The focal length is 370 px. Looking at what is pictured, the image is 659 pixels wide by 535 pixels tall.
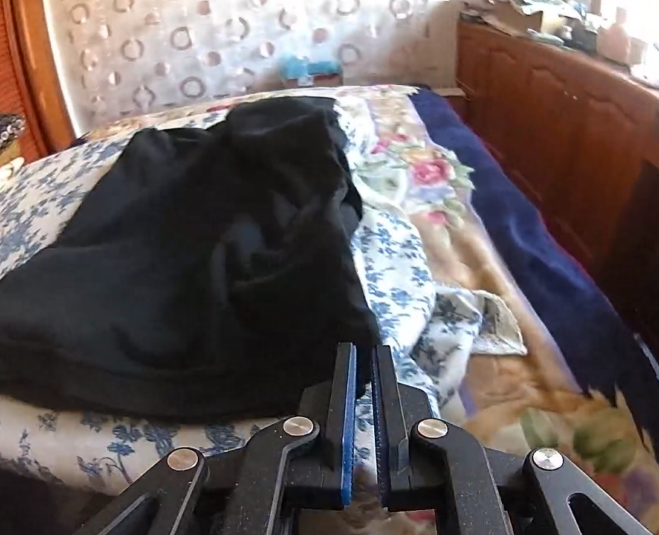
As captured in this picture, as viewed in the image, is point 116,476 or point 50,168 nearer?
point 116,476

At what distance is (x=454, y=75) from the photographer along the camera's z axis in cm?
199.6

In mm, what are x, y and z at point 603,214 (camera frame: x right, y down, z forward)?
(900, -173, 978)

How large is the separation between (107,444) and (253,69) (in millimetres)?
2196

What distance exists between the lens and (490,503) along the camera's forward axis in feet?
0.169

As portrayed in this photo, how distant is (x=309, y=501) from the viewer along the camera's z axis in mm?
65

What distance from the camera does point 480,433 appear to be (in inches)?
14.64

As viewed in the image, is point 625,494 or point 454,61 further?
point 454,61

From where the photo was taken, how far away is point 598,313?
17.85 inches

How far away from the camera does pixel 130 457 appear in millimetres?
143

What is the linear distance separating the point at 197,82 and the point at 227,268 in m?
2.194

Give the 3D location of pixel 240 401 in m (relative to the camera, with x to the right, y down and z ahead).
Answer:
(-0.041, 0.060, 0.158)

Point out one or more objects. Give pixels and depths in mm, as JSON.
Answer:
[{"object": "wooden cabinet", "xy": [564, 112], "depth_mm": 1080}, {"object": "flowered blanket", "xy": [492, 245], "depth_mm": 609}]

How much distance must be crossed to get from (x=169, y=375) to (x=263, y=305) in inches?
2.25

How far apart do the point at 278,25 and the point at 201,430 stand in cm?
217.5

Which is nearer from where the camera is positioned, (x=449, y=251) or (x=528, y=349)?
(x=528, y=349)

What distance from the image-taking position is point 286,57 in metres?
1.900

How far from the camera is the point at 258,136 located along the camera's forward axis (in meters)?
0.237
